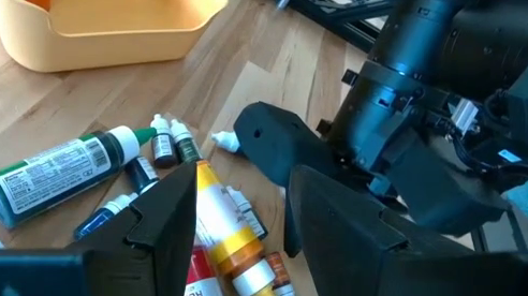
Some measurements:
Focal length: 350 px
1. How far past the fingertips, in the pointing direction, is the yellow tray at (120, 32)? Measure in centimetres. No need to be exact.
21 centimetres
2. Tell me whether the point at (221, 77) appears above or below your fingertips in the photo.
Above
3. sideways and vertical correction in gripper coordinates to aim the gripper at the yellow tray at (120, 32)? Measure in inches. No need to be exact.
Left 4 inches; up 1 inch
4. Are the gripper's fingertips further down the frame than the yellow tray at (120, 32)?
Yes
